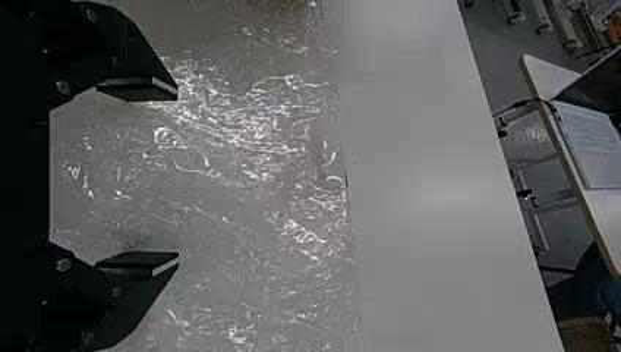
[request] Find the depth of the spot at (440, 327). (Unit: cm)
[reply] Roughly 25.1 centimetres.
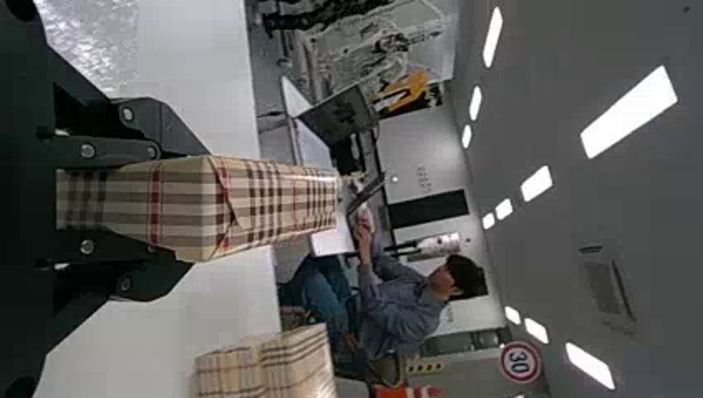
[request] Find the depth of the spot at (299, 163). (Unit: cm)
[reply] Roughly 110.3 centimetres.
